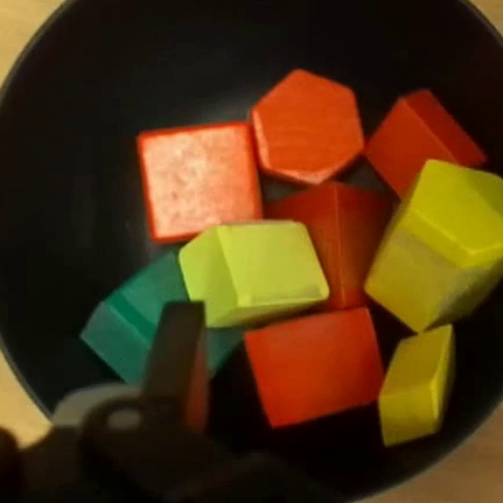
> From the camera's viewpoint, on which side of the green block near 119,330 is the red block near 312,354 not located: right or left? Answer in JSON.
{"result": "left"}
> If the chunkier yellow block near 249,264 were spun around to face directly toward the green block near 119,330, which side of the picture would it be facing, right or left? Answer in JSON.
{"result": "left"}
